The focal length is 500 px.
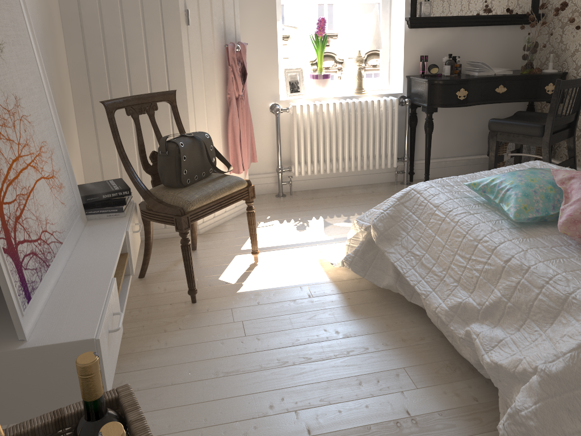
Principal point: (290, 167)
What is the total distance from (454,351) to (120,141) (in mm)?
1696

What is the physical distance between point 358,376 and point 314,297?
563 mm

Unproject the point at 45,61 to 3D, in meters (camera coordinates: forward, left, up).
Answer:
(2.25, 1.10, 0.48)

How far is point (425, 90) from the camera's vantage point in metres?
3.49

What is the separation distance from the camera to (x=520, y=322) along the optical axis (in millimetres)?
1426

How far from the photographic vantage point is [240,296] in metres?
2.31

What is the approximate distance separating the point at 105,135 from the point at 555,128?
2680mm

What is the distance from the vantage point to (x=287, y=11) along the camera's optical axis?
3718 mm

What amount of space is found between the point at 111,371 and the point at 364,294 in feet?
4.03

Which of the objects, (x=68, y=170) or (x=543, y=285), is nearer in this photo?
(x=543, y=285)

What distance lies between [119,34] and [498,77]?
8.26ft

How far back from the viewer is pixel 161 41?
108 inches

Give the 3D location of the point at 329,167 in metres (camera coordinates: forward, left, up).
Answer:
(3.65, -0.29, 0.00)

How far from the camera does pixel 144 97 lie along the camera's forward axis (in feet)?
8.28

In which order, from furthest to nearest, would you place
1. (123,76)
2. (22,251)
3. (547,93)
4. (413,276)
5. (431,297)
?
(547,93), (123,76), (413,276), (431,297), (22,251)

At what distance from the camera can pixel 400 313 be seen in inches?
83.8

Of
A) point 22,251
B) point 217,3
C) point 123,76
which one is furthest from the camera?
point 217,3

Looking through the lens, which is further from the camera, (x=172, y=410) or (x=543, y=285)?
(x=172, y=410)

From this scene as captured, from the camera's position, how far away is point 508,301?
148cm

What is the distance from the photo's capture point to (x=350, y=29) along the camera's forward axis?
357 centimetres

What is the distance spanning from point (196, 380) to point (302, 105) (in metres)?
2.14

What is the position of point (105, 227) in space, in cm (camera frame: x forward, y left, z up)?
(199, 74, -24)

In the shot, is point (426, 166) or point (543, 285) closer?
point (543, 285)
